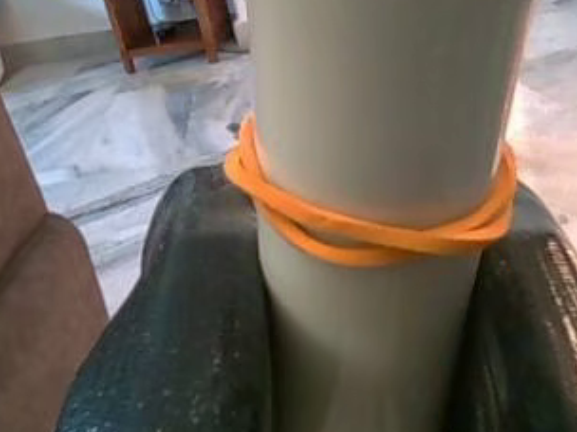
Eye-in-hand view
- the spot at <391, 201> z distance from camera: 6.1 centimeters.
- lens-to-spot at <467, 213> distance: 6.4 centimeters.
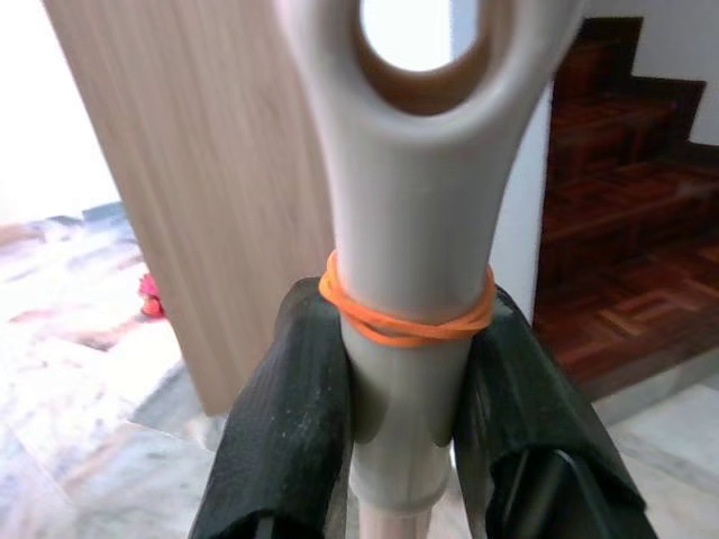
- the spot at <133, 158> z distance from camera: 85.2 centimeters.
- lens-to-spot at <264, 252> distance: 100.5 centimeters.
